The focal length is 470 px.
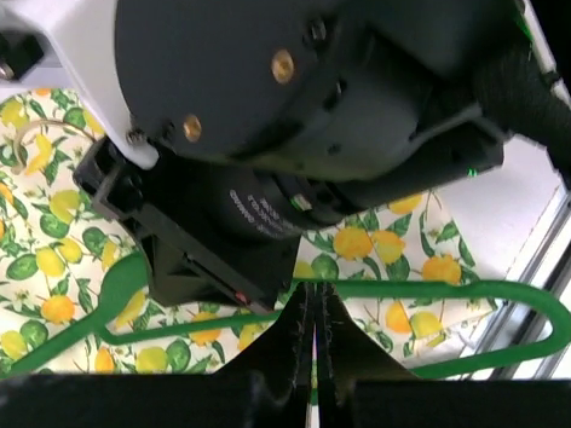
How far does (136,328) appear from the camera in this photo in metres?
0.324

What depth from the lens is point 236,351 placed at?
1.020 ft

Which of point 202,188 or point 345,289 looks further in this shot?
point 345,289

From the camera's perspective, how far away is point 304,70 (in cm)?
9.5

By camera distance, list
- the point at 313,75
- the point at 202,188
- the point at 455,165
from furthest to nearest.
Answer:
the point at 202,188 > the point at 455,165 > the point at 313,75

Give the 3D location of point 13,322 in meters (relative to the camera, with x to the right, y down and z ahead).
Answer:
(-0.187, 0.075, 0.335)

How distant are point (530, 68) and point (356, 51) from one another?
38 millimetres

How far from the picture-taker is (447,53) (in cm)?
10.1

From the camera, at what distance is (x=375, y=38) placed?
0.318ft

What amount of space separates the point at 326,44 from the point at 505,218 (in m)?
0.246

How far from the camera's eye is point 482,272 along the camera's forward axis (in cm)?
29.3

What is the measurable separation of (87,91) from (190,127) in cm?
5.9

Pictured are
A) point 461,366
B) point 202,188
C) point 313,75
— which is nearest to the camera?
point 313,75

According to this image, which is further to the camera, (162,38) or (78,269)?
(78,269)

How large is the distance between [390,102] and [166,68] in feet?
0.176

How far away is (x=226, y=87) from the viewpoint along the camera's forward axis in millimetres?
107

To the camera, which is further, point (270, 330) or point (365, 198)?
point (365, 198)

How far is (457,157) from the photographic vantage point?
0.441 ft

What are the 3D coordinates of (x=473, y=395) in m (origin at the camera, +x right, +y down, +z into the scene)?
(0.013, 0.013, 0.032)

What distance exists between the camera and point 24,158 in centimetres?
35.7

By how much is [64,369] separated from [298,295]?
0.877 ft

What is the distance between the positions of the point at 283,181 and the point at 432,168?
0.156 feet

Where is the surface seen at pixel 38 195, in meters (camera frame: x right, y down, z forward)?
(-0.176, -0.013, 0.350)
